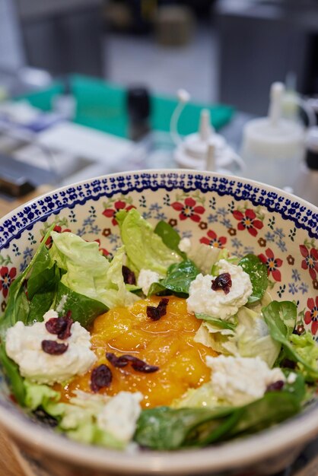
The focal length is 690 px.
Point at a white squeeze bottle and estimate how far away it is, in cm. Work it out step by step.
Location: (273, 144)
Edges: (271, 184), (276, 82)
Size in pixels = √((276 - 271)² + (184 - 82)²) = 102 px
Real size ≈ 12.0 cm
Distance from the camera = focal length · real size / size in pixels = 690 · 12.0 / 102 = 81.2 cm
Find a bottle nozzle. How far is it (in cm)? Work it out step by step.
Location: (275, 103)
Edges: (273, 125), (278, 82)
Size in pixels = √((278 - 273)² + (125 - 82)²) = 43 px
Real size ≈ 5.2 cm
Distance from the camera = focal length · real size / size in pixels = 690 · 5.2 / 43 = 83.4 cm
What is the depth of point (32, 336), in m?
0.50
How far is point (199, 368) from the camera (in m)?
0.51
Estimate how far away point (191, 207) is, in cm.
59.2
